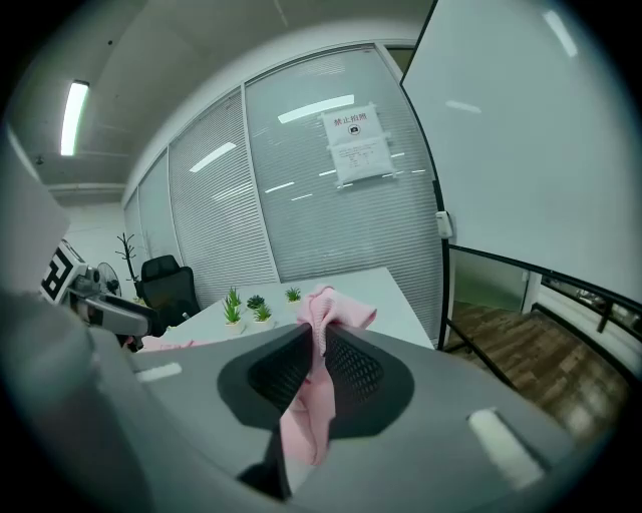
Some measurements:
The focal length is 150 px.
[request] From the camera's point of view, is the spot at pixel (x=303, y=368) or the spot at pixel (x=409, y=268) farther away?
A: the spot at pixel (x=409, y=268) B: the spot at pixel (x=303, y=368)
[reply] A
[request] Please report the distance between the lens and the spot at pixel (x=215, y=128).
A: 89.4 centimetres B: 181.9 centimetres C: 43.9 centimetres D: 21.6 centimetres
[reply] A
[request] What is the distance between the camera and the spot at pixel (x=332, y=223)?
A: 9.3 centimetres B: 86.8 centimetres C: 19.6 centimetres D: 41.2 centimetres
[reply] B
